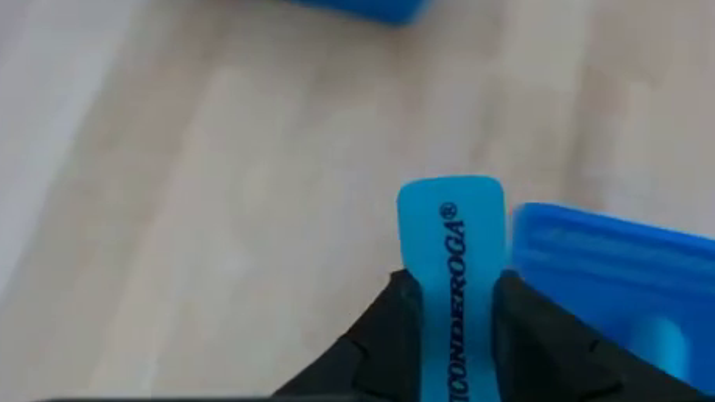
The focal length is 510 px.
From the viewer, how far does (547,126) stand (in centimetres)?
26.0

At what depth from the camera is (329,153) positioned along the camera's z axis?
0.249m

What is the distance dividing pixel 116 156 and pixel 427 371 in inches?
7.79

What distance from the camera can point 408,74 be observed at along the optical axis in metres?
0.264

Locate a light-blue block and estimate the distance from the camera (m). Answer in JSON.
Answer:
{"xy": [450, 253], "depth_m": 0.097}

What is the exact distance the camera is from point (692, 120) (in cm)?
26.8

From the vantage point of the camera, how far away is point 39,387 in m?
0.213

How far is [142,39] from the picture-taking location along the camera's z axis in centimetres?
26.0

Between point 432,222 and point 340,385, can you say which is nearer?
point 340,385

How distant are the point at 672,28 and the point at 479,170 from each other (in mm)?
159

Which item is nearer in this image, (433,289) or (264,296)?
(433,289)

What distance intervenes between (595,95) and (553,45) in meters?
0.037

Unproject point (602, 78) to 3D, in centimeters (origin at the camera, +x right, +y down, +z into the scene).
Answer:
(13.8, -6.9, 27.2)

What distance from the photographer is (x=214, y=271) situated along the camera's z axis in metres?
0.230

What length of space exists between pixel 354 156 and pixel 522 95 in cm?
9.8

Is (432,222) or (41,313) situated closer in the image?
(432,222)

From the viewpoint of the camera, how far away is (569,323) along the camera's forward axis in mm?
76

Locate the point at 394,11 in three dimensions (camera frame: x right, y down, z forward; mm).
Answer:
(19, -96, 256)
